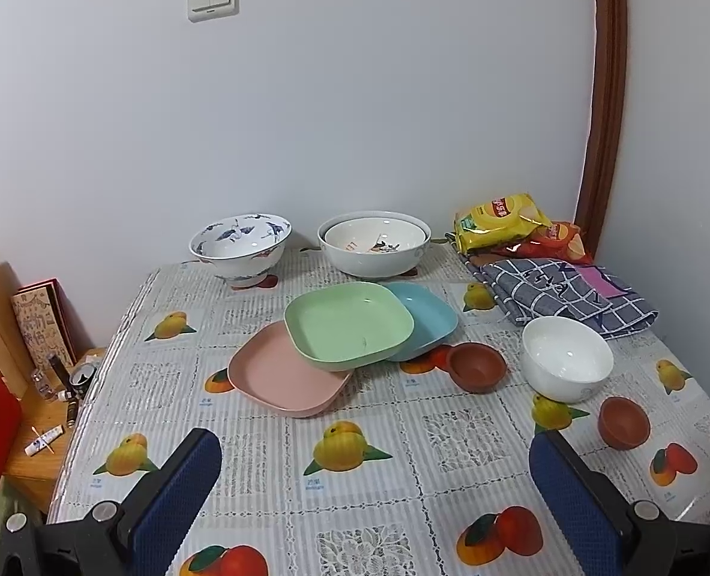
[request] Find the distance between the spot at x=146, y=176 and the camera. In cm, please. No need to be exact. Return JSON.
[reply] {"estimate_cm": 63}
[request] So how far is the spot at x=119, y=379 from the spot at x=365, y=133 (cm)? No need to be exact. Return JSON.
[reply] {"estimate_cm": 59}
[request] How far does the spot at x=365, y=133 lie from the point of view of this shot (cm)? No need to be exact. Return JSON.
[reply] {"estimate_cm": 66}
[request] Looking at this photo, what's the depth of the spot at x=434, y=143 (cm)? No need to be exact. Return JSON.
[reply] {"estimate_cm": 68}
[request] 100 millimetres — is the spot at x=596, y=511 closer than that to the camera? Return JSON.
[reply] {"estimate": true}
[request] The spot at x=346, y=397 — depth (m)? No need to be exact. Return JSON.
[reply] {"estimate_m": 0.40}
